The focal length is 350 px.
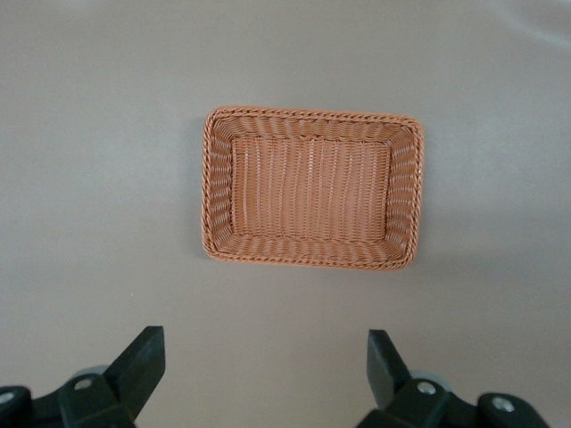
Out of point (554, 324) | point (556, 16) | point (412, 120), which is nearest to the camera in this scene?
point (412, 120)

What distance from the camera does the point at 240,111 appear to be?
1.748 feet

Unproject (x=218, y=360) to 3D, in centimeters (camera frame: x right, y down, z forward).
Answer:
(-12.9, 26.3, 63.5)

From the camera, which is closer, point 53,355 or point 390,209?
point 390,209

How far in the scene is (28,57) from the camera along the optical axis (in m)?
0.59

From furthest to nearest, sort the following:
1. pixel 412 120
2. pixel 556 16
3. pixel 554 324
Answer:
pixel 554 324, pixel 556 16, pixel 412 120

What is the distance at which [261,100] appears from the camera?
591 mm

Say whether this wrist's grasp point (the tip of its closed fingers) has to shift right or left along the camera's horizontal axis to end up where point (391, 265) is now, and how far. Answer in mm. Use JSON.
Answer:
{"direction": "right", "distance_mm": 174}

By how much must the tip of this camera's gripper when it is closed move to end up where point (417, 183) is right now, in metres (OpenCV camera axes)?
(0.212, -0.116, 0.372)

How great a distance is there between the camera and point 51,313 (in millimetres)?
631

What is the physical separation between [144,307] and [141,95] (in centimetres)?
37.5

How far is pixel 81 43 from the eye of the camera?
586mm

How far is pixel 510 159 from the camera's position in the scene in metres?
0.60

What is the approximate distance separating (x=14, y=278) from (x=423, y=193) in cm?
75.2

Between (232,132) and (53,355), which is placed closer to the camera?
(232,132)

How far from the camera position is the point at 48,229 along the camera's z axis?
0.62 m

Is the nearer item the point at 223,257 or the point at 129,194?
the point at 223,257

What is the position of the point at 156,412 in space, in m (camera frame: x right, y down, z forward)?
(-0.248, 0.367, 0.646)

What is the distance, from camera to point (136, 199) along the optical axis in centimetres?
61.0

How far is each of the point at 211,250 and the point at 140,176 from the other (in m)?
0.19

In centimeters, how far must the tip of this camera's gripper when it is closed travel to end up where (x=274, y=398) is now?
54.8

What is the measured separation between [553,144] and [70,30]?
85.1 centimetres

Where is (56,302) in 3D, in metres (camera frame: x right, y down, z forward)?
(-0.425, 0.156, 0.628)

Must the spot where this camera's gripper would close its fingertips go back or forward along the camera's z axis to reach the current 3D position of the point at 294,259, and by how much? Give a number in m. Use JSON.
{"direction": "forward", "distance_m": 0.392}

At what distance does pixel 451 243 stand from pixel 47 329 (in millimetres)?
751

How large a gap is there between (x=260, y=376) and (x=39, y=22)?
73.0 centimetres

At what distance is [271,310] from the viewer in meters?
0.62
